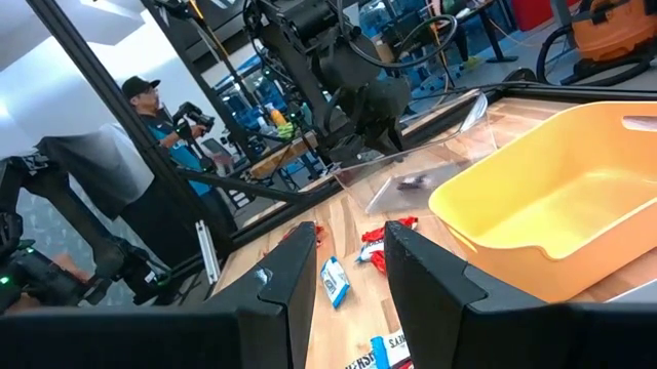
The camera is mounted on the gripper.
The orange basket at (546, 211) is positioned to the gripper's right.
Looking down the gripper's axis, the fingertips are behind the orange basket by 0.222 meters.
